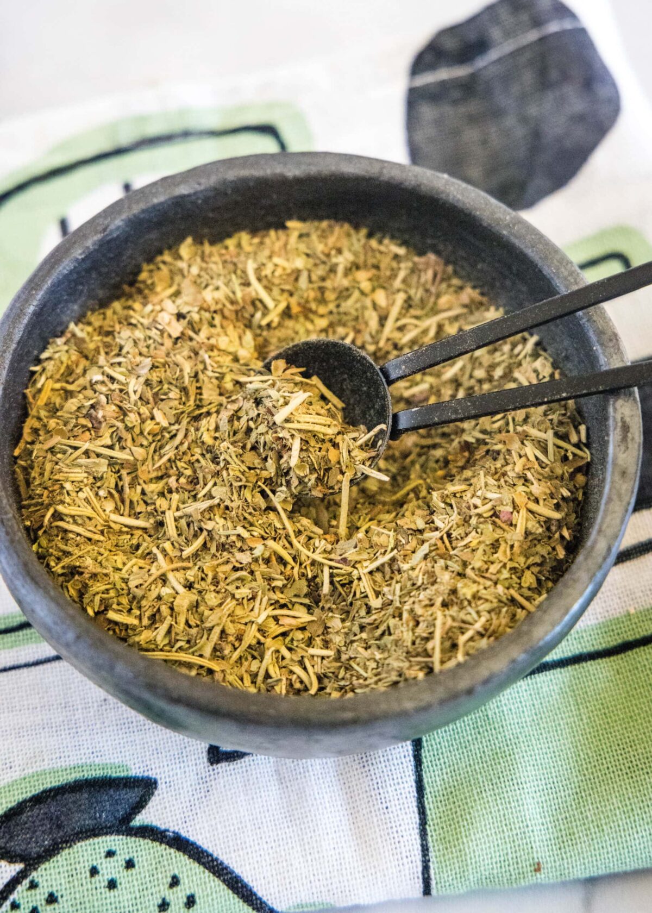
Q1. Checking: how far is the spoon bowl near (346, 382) from my camera right now?
A1. 0.221 m.

